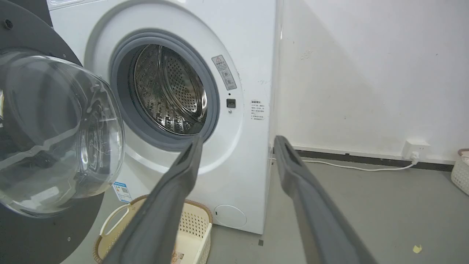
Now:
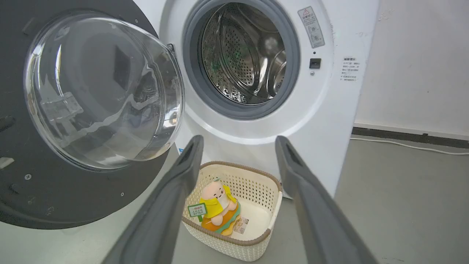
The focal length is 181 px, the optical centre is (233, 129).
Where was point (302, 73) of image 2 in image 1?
[222, 111]
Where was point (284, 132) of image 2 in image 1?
[214, 162]
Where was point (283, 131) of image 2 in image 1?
[213, 162]
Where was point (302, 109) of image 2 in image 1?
[225, 141]
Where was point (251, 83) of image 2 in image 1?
[195, 110]
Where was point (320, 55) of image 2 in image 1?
[234, 96]
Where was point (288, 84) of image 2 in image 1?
[211, 120]
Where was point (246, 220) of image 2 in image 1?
[181, 254]
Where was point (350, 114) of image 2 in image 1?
[264, 148]
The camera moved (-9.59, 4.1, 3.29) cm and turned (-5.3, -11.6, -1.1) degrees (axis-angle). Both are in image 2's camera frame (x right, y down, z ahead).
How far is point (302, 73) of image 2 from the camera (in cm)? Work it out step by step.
Match in image 1: (222, 111)
Lens distortion: small
Without the rotation = (222, 111) rotated by (5.3, 11.6, 1.1) degrees = (259, 94)
Parallax in x = 259 - 302 = -43 px
Pixels from centre = 259 - 233 = 26 px
Depth = (focal length * move right - pixels from centre * move ahead) / parallax = (181 * (-9.59) - 26 * 3.29) / (-43) = (-1735.79 - 85.54) / (-43) = -1821.33 / (-43) = 42.4 cm
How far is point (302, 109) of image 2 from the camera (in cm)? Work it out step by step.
Match in image 1: (225, 141)
Lens distortion: small
Without the rotation = (225, 141) rotated by (5.3, 11.6, 1.1) degrees = (262, 124)
Parallax in x = 262 - 302 = -40 px
Pixels from centre = 262 - 233 = 29 px
Depth = (focal length * move right - pixels from centre * move ahead) / parallax = (181 * (-9.59) - 29 * 3.29) / (-40) = (-1735.79 - 95.41) / (-40) = -1831.2 / (-40) = 45.8 cm
